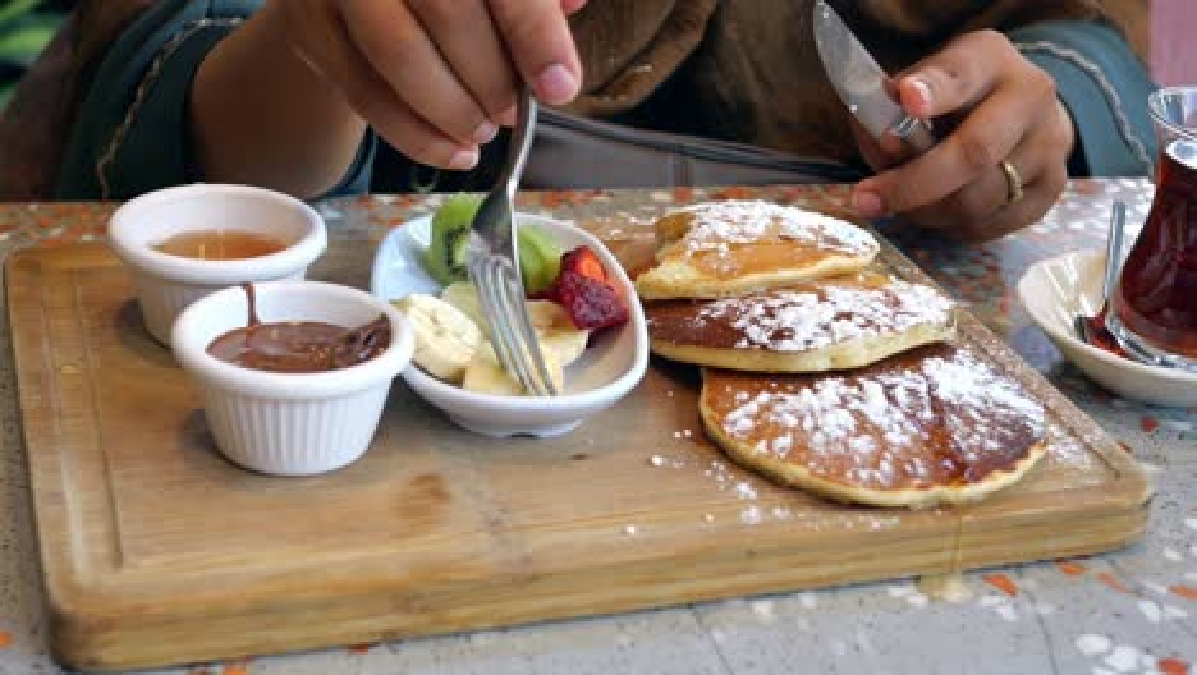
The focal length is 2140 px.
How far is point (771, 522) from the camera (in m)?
0.678
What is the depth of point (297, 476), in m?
0.680
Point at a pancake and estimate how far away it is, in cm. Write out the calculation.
Pixel: (881, 428)
Endpoints: (704, 423), (1042, 433)
Apparent size = sqrt((1042 - 704)^2 + (433 - 423)^2) = 338 px
True size: about 11.4 cm
Depth = focal length * true size / apparent size = 2140 * 11.4 / 338 = 72.2 cm
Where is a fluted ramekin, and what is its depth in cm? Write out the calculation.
Pixel: (290, 397)
Endpoints: (175, 354), (384, 395)
Apparent size = sqrt((384 - 175)^2 + (395 - 354)^2) = 213 px
True size: about 6.7 cm
Depth = focal length * true size / apparent size = 2140 * 6.7 / 213 = 67.3 cm
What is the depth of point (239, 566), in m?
0.634
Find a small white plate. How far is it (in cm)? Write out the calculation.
Pixel: (581, 374)
Endpoints: (372, 274), (630, 389)
Apparent size = sqrt((630 - 372)^2 + (389 - 274)^2) = 282 px
True size: about 9.9 cm
Depth = focal length * true size / apparent size = 2140 * 9.9 / 282 = 75.1 cm
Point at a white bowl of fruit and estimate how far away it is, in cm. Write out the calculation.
Pixel: (556, 308)
Endpoints: (374, 269), (643, 372)
Apparent size = sqrt((643 - 374)^2 + (372 - 269)^2) = 288 px
True size: about 10.2 cm
Depth = focal length * true size / apparent size = 2140 * 10.2 / 288 = 75.8 cm
